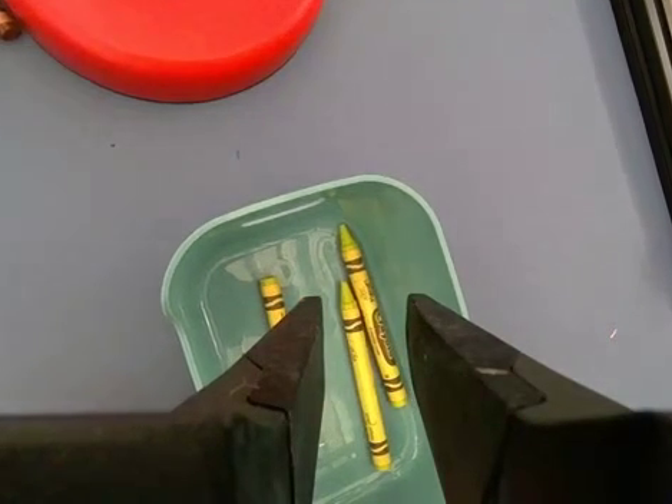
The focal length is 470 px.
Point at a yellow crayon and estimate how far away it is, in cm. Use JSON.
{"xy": [353, 259], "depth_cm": 21.7}
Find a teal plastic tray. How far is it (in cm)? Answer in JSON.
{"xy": [272, 238], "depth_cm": 21.3}
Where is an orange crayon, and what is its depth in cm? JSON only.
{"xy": [2, 23], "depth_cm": 18.4}
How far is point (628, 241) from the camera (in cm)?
27.4
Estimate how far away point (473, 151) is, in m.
0.248
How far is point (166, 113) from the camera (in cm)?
20.7
